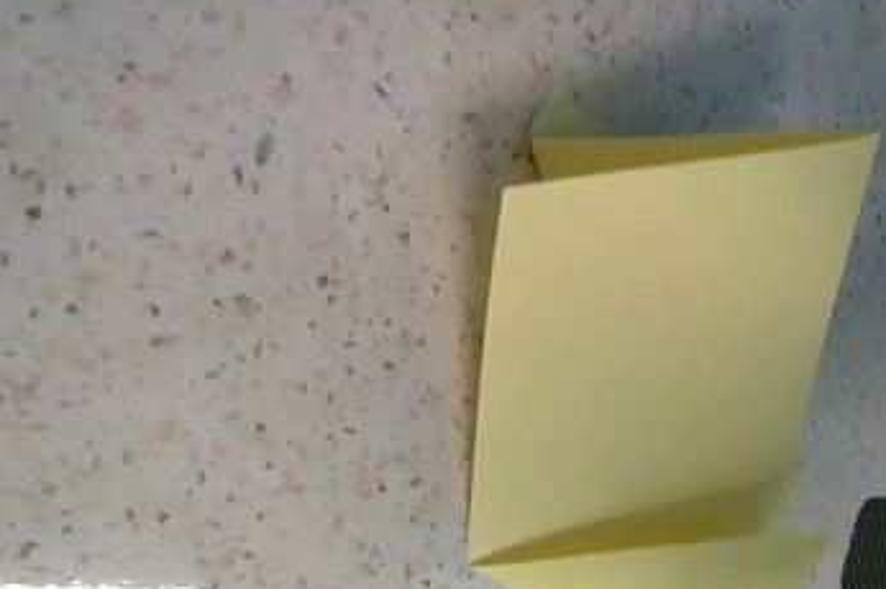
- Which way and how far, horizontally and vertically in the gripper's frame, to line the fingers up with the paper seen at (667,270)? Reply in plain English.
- The gripper should go 2.4 in to the right and 1.8 in down.
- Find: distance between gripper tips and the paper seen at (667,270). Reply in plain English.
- The fingertips are 5.5 in from the paper.
